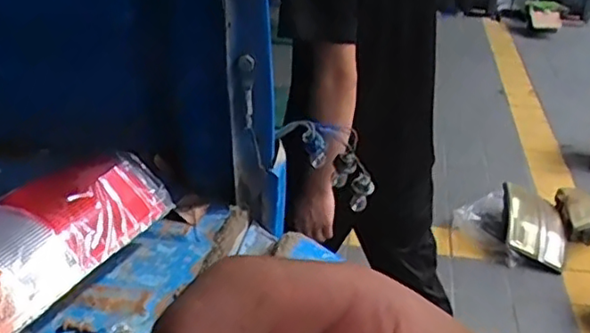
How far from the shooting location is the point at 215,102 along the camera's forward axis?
2.599ft

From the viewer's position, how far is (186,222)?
793 mm

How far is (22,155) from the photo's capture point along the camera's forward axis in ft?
3.184

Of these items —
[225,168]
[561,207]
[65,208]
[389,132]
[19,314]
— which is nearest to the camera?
[19,314]

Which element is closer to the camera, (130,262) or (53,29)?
(130,262)

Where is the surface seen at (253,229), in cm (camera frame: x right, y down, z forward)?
(-5.5, 8.5, 84.1)

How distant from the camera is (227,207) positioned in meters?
0.841

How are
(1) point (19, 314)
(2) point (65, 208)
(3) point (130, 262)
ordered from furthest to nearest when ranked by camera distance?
1. (3) point (130, 262)
2. (2) point (65, 208)
3. (1) point (19, 314)

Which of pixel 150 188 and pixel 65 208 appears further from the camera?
pixel 150 188

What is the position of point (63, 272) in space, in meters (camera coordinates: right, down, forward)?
(-0.224, 0.103, 0.622)

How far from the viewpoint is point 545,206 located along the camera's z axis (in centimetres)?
236.6

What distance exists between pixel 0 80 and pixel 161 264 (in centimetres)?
42.1

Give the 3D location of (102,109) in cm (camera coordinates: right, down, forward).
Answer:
(-27.7, -8.2, 91.7)

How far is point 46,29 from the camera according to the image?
0.897m

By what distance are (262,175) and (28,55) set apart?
0.392m

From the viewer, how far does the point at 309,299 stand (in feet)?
0.431

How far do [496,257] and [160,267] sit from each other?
1.834 m

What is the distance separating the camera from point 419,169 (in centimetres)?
141.1

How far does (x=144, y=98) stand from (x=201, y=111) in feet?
0.359

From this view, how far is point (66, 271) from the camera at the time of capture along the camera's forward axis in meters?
0.623

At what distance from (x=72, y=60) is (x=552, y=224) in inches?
75.92

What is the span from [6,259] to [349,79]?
0.679 metres
